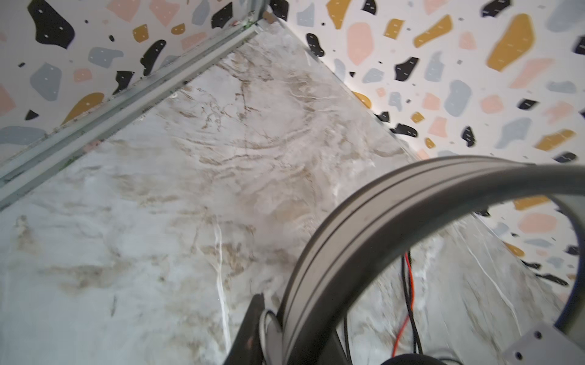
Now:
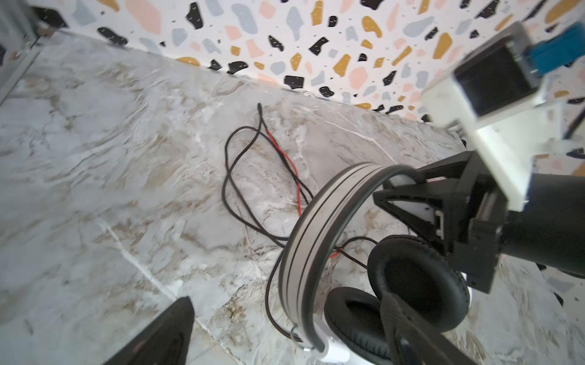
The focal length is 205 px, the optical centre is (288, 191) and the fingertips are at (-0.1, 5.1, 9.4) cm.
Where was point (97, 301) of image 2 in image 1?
[173, 319]
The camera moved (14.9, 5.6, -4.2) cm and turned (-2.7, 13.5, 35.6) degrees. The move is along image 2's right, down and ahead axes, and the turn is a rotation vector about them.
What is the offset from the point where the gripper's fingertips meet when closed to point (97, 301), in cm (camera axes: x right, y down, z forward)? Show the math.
In image 1: (173, 319)
Lens distortion: small
With the camera's turn undone = (173, 319) rotated by (2.7, -13.5, -35.6) degrees = (218, 381)
Disparity in x = 218 - 97 = 121 px
Pixels from centre = 218 - 288 = -70 px
Depth = (focal length · move right - pixels from centre · move ahead) / disparity = (205 · 14.9 - (-70) · (-4.2)) / 121 = (3054.5 - 294) / 121 = 2760.5 / 121 = 22.8 cm
Right of the camera ≈ -21.3 cm
Down from the camera ≈ 11.4 cm
From the fingertips = (right, down, depth) - fingertips = (-21.3, 11.4, 22.8) - (-0.1, 5.1, 9.4) = (-21.2, 6.3, 13.4) cm
Would the fingertips close on that exact spot? no
